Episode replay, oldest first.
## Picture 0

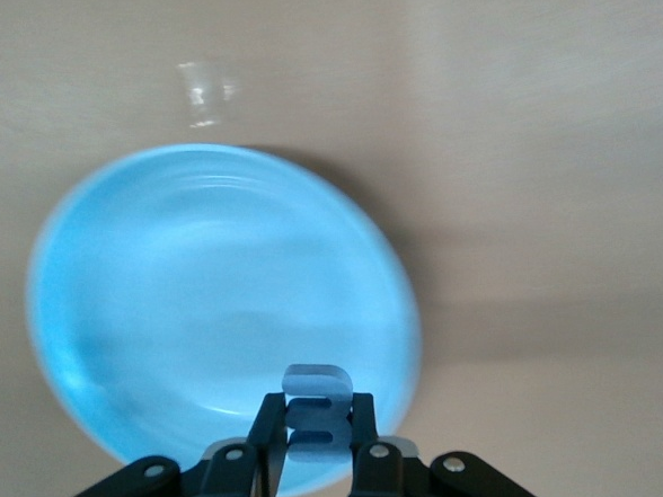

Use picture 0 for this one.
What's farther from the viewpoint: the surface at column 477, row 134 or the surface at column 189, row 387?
the surface at column 189, row 387
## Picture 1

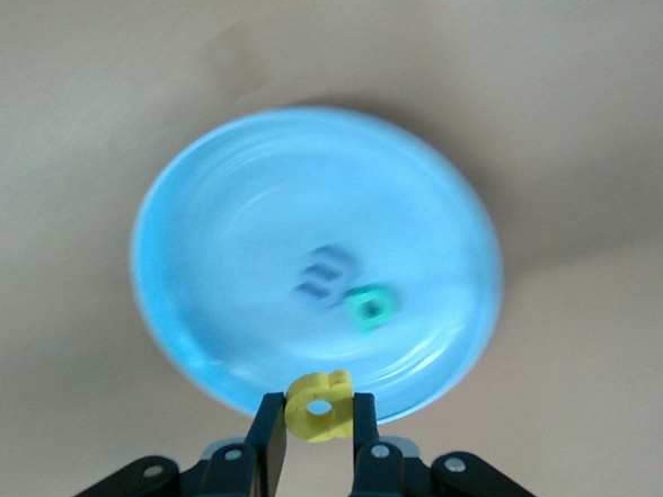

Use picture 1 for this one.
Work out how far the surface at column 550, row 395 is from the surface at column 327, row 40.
0.249 metres
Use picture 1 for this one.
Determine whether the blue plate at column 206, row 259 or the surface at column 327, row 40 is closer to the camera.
the surface at column 327, row 40
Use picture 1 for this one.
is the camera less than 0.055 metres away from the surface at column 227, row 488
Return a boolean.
false
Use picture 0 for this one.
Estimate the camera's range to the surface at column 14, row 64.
0.222 metres
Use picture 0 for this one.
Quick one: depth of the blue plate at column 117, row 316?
0.246 metres
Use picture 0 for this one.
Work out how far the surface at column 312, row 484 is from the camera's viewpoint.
0.239 metres
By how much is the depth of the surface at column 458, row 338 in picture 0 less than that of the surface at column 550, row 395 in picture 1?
0.043 metres
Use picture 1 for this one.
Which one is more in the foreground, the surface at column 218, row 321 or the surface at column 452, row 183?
the surface at column 452, row 183
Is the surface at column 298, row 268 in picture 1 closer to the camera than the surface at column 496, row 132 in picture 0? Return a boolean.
false
